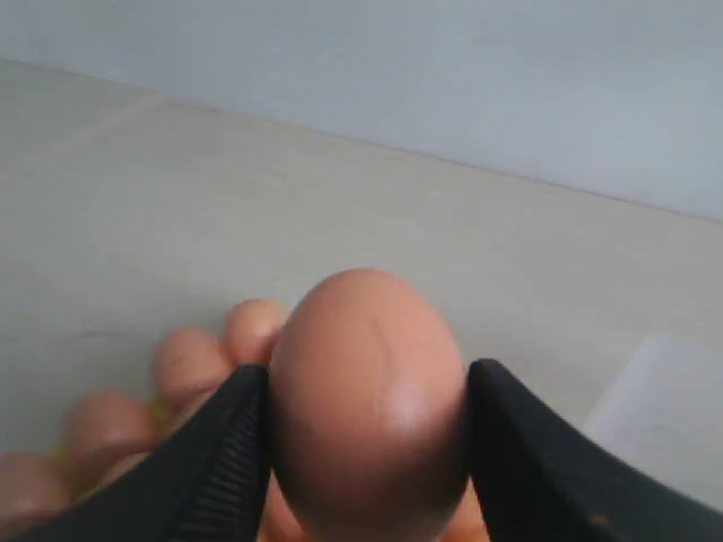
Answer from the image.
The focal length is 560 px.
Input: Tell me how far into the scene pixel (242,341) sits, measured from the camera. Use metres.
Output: 0.317 metres, roughly.
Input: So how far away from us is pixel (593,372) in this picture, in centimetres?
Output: Somewhere near 33.8 centimetres.
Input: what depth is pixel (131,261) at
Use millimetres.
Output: Somewhere near 506 millimetres.
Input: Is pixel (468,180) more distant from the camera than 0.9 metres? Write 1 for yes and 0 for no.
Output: 0
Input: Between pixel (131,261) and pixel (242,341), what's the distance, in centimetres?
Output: About 23.9 centimetres, straight-line.
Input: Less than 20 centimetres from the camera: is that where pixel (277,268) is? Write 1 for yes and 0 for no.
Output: 0
